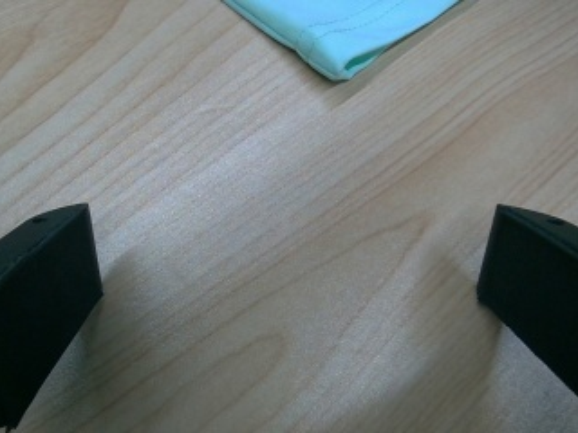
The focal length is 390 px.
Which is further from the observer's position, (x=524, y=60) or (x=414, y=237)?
(x=524, y=60)

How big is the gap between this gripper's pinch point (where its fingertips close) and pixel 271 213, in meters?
0.010

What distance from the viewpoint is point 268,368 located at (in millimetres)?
88

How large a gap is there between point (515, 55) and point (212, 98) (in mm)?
100

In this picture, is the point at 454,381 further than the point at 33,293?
Yes

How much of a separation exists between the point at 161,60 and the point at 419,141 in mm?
84

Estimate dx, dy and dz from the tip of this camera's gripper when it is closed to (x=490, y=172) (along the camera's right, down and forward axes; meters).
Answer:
(0.056, -0.014, 0.003)

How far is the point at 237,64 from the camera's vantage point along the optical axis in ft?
0.408

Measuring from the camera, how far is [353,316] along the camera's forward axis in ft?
0.311

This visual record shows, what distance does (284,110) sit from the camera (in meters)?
0.118

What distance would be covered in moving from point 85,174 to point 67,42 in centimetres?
5.3

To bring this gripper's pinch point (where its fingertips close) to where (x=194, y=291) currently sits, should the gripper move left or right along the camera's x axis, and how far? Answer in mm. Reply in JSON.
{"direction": "left", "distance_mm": 24}

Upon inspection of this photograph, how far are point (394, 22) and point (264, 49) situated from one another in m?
0.044

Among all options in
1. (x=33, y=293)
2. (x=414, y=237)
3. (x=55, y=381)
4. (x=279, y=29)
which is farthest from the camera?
(x=279, y=29)

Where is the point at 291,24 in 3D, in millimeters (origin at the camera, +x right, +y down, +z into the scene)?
(1, -60, 123)

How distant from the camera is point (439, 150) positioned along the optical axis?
0.116m

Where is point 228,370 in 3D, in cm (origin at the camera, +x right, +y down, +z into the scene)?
(-1.4, 3.5, 8.7)

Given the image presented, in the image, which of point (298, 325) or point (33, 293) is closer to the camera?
point (33, 293)

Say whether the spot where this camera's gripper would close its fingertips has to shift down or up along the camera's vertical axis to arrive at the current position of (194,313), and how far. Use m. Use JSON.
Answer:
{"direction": "down", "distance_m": 0.021}

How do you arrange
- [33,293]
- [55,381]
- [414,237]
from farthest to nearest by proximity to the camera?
[414,237] → [55,381] → [33,293]

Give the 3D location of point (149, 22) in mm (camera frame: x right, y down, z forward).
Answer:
(-48, -66, 129)

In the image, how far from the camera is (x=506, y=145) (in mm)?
119

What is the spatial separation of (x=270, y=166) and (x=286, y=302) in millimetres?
38

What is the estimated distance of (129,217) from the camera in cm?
10.0

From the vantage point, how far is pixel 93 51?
12.3 cm

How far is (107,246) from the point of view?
0.317ft

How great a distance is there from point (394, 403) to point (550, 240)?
0.150ft
